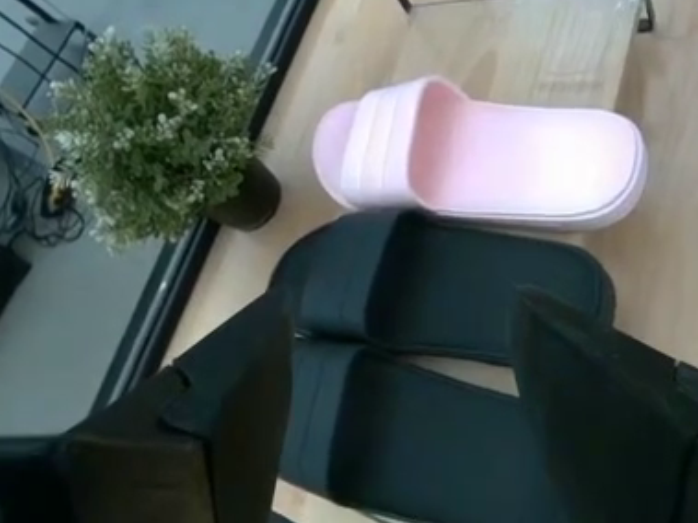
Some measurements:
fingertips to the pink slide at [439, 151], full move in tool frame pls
In the end effector's own frame, reaching the pink slide at [439, 151] takes a move of 5.5 centimeters right, 5.2 centimeters down and 30.4 centimeters forward.
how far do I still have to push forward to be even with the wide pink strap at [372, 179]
Looks like 29.8 centimeters.
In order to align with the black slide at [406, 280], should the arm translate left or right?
Right!
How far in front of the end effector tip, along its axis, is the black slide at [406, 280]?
Roughly 24.9 centimeters.
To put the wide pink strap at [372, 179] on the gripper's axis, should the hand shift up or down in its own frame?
The gripper should go down.
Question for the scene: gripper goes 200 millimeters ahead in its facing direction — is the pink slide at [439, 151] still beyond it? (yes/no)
Yes
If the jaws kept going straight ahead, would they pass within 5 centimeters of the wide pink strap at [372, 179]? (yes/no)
No
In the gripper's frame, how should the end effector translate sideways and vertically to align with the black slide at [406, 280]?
Move the gripper 2.9 centimeters right and 12.3 centimeters down.
